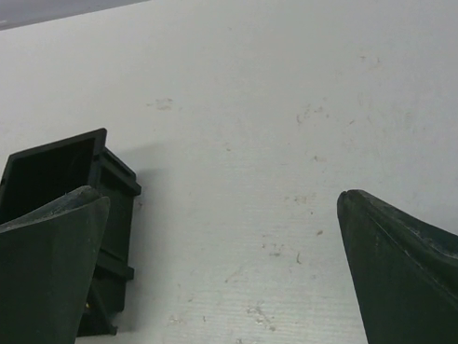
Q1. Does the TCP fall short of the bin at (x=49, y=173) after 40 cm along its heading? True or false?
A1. False.

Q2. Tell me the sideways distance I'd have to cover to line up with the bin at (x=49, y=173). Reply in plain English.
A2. To line the gripper up with the bin at (x=49, y=173), it needs to move 19.0 cm left.

